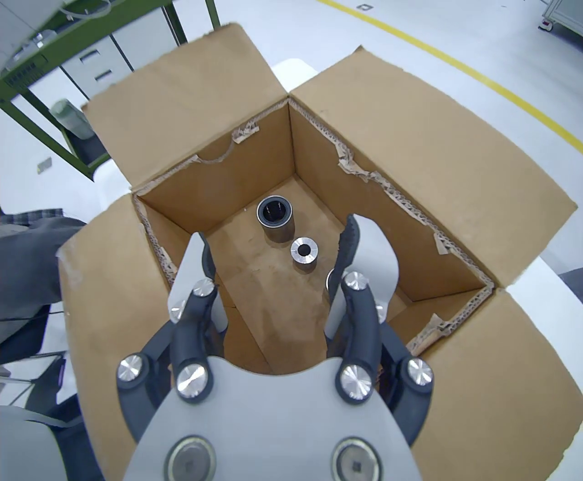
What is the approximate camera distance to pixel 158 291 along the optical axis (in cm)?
19.6

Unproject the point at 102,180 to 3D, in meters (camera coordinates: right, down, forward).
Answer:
(-0.401, -0.113, 0.472)

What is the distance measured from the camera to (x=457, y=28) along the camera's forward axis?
154.1 cm

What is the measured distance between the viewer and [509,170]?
0.181 metres

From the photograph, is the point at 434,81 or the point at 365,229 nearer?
the point at 365,229

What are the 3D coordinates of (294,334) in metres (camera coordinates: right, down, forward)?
(0.018, 0.148, 0.307)

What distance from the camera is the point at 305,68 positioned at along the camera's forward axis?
1.752 feet

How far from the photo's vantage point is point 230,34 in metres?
0.264

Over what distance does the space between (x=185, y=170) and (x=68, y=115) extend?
2.811ft

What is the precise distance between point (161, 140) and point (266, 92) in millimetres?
140

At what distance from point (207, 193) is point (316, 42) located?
1.967m

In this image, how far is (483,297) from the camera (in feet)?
0.528

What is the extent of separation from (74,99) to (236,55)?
205.8 centimetres

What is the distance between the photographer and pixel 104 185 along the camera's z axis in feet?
1.524

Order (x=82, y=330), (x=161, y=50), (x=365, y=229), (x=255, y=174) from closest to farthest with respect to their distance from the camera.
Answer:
(x=365, y=229) < (x=82, y=330) < (x=255, y=174) < (x=161, y=50)

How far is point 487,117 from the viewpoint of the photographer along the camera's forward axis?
1.157 metres

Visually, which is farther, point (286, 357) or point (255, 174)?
point (255, 174)
